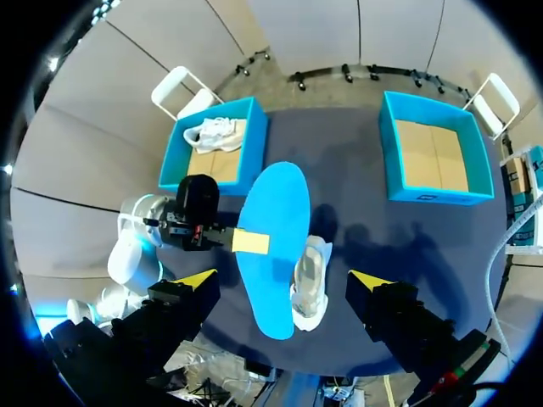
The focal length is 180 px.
Say which is nearer to the lens: the surface at (336,97) or the surface at (207,335).
the surface at (207,335)
Which object, the surface at (325,70) or the surface at (310,250), has more distance to the camera?
the surface at (325,70)
Distance, the surface at (149,171) to the surface at (207,335) in millimetres? A rough figure will do.
1577 millimetres
the surface at (371,148) further from lens than the surface at (149,171)
Answer yes or no.
no
how far away is the surface at (357,229) from the camera in this shot
In millimetres, please. A rough figure will do.
485 millimetres
